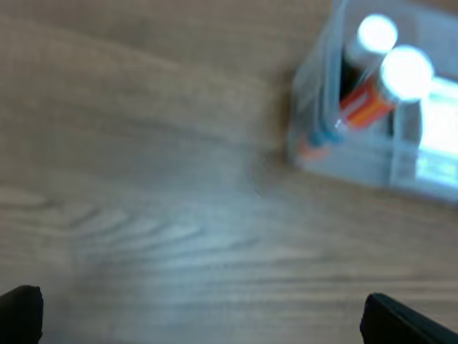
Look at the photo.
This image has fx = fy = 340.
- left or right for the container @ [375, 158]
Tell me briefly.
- The answer is right.
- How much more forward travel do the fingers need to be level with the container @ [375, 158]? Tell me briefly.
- About 7.1 in, forward only.
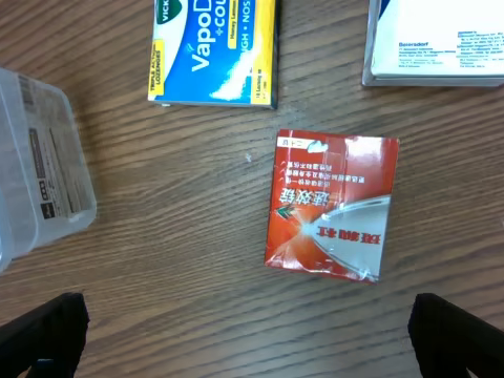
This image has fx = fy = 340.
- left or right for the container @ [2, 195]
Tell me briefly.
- The answer is left.
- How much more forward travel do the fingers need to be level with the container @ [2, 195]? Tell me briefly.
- About 3.1 in, forward only.
